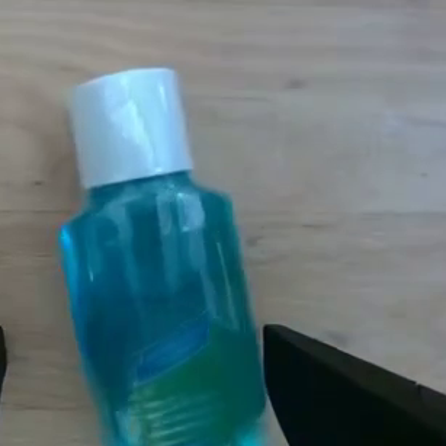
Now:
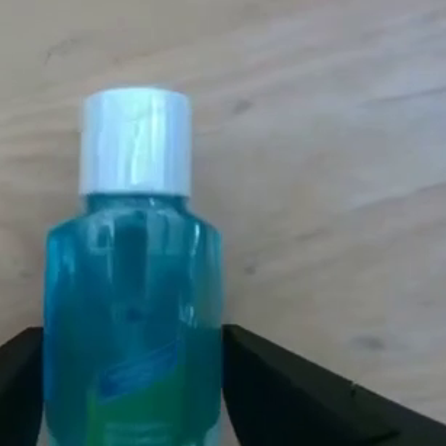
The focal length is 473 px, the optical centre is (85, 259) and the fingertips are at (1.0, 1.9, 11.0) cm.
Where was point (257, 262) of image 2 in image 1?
[262, 235]
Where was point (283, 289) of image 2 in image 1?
[283, 267]
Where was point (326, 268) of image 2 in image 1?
[326, 258]
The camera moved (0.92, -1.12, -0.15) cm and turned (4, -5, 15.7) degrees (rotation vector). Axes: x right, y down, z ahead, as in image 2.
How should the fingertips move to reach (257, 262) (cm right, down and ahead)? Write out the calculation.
In image 1: (262, 235)
Lens distortion: small
Without the rotation = (262, 235) rotated by (-4, 5, -15.7) degrees = (300, 213)
Disparity in y = 213 - 262 = -49 px
Pixels from centre = 213 - 259 = -46 px
Depth = (focal length * move down - pixels from centre * move ahead) / disparity = (473 * (-1.12) - (-46) * (-0.15)) / (-49) = (-529.76 - 6.9) / (-49) = -536.66 / (-49) = 11.0 cm
Right of the camera = (x - centre x) * depth / focal length = (257 - 85) * 11.0 / 473 = 4.0 cm
Down from the camera = (y - centre y) * depth / focal length = (262 - 259) * 11.0 / 473 = 0.1 cm
From the fingertips = (right, down, depth) - fingertips = (4.0, 0.1, 11.0) - (1.0, 1.9, 11.0) = (3.0, -1.8, 0.0) cm
Between the fingers? maybe
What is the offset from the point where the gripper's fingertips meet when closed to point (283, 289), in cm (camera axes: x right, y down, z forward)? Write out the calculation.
In image 1: (283, 267)
Lens distortion: small
Without the rotation = (283, 267) rotated by (-4, 5, -15.7) degrees = (332, 239)
Disparity in y = 239 - 289 = -50 px
Pixels from centre = 239 - 259 = -20 px
Depth = (focal length * move down - pixels from centre * move ahead) / disparity = (473 * (-1.12) - (-20) * (-0.15)) / (-50) = (-529.76 - 3) / (-50) = -532.76 / (-50) = 10.7 cm
Right of the camera = (x - centre x) * depth / focal length = (283 - 85) * 10.7 / 473 = 4.5 cm
Down from the camera = (y - centre y) * depth / focal length = (289 - 259) * 10.7 / 473 = 0.7 cm
From the fingertips = (right, down, depth) - fingertips = (4.5, 0.7, 10.7) - (1.0, 1.9, 11.0) = (3.5, -1.2, -0.3) cm
Between the fingers? maybe
